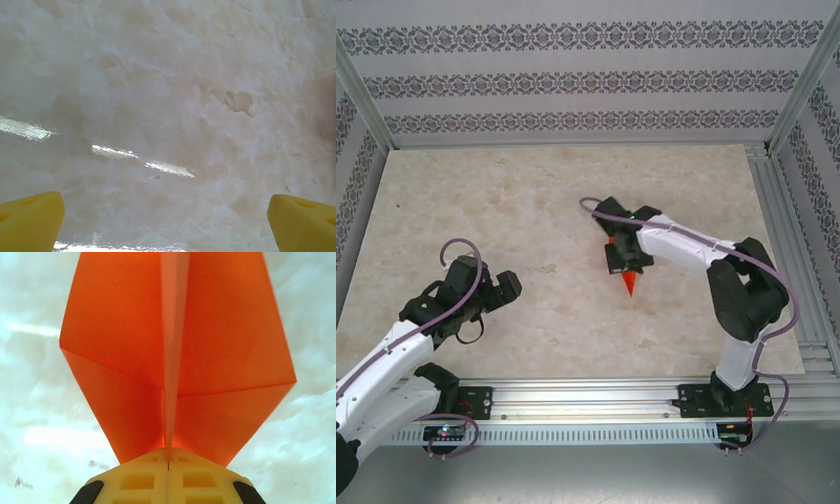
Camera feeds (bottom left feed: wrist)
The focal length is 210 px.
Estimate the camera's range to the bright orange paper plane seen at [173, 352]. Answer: 122 millimeters.
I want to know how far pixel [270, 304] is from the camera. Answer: 126 millimeters.
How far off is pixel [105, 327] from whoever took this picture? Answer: 117 millimeters.
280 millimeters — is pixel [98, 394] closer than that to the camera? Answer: Yes.
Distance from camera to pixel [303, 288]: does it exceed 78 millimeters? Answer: Yes.
